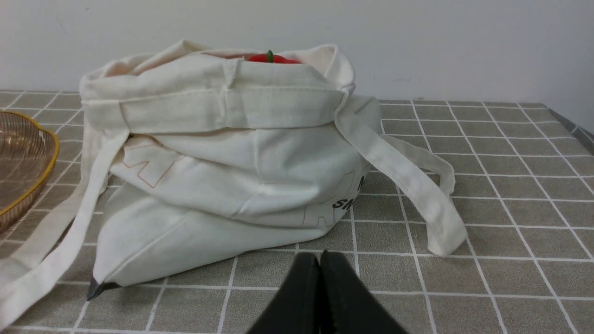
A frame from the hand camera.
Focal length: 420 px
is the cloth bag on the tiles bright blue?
no, the cloth bag is white.

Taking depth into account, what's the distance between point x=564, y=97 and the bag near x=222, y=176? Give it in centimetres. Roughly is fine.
Just about 52 cm.

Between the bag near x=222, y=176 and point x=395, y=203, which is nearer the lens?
Should be the bag near x=222, y=176.

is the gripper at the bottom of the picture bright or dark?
it's very dark, almost a black silhouette.

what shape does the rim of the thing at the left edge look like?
its rim looks rounded and curved.

